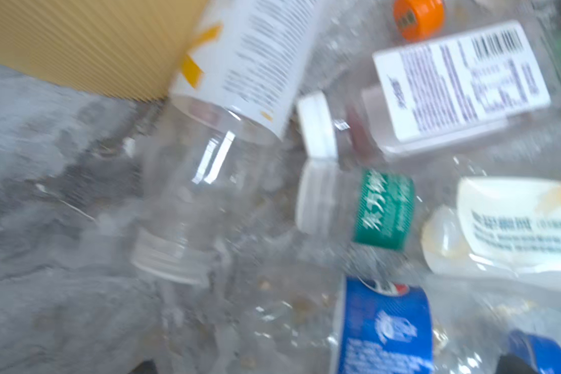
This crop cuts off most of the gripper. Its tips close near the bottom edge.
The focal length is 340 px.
Prompt: In this wrist-cam shot, is the bottle near (224, 118) on the left or the right side of the fingers?
[1] right
[2] left
Response: [2] left

Prompt: Vertically, in the gripper's view, how far is the bottle near (224, 118) from the jaws' center line?
[1] up 36 mm
[2] down 36 mm
Response: [1] up 36 mm

Prompt: remaining TCP advance to the bottle near (224, 118)?
[1] 73 mm
[2] 51 mm
[3] 154 mm
[4] 106 mm
Response: [4] 106 mm

